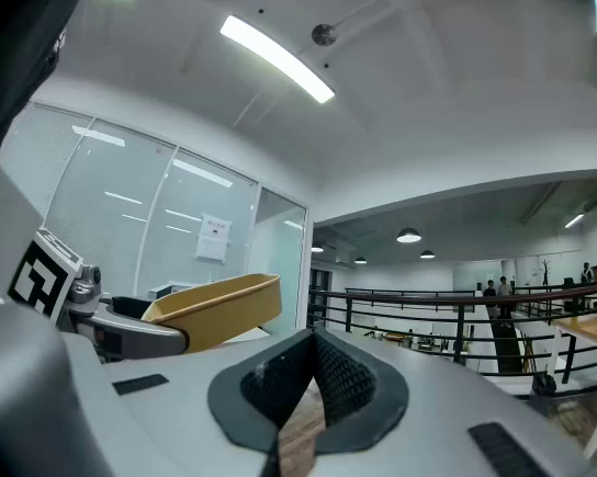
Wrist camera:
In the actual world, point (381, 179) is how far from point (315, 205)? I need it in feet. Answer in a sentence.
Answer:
The straight-line distance between point (381, 179) and point (315, 205) is 3.9 ft.
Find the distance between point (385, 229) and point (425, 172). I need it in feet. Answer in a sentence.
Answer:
A string stretched from point (385, 229) to point (425, 172) would measure 13.3 ft.
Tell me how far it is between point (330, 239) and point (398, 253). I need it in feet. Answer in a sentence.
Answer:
A string stretched from point (330, 239) to point (398, 253) would measure 8.9 ft.
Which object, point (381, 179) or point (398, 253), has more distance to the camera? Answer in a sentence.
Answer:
Of the pair point (381, 179) and point (398, 253), the one farther out is point (398, 253).
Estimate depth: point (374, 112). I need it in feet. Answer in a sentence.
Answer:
The photo places point (374, 112) at a depth of 6.9 ft.
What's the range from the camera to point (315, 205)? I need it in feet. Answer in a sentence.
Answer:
In this image, the depth of point (315, 205) is roughly 9.2 ft.
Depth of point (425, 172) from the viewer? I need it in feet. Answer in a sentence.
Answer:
Seen from the camera, point (425, 172) lies at a depth of 5.0 ft.
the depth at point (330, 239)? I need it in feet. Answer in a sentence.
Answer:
The camera sees point (330, 239) at a depth of 17.8 ft.
